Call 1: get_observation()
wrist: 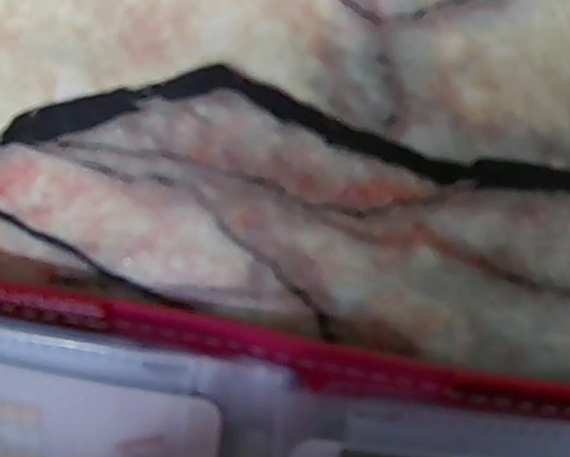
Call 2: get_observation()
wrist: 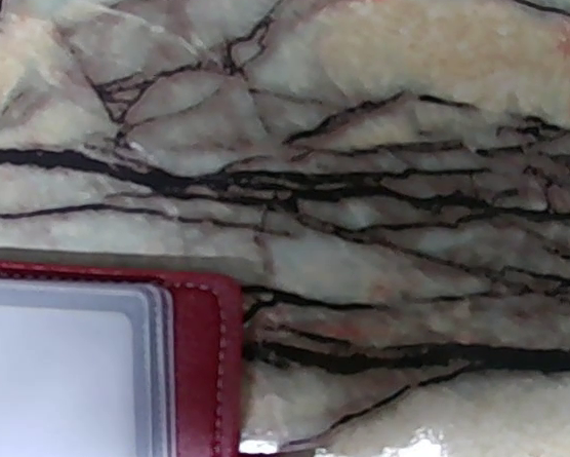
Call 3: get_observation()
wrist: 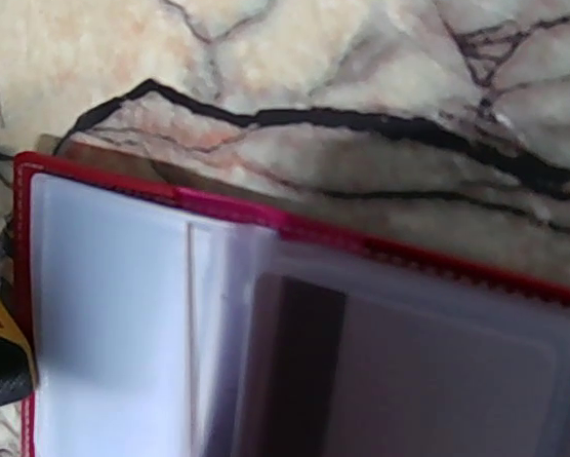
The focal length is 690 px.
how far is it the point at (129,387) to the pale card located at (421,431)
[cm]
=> 7.1 cm.
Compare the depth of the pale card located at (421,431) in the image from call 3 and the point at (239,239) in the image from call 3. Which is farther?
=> The point at (239,239) in the image from call 3.
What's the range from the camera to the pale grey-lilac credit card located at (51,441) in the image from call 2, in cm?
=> 13.8 cm.
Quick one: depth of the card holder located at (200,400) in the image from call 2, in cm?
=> 13.7 cm.
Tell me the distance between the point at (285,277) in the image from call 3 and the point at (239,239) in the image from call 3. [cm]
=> 1.2 cm.
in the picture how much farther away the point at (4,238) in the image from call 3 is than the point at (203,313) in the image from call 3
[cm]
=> 5.9 cm.
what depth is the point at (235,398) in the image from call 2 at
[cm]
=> 13.8 cm.
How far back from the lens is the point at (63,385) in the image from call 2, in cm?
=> 13.6 cm.
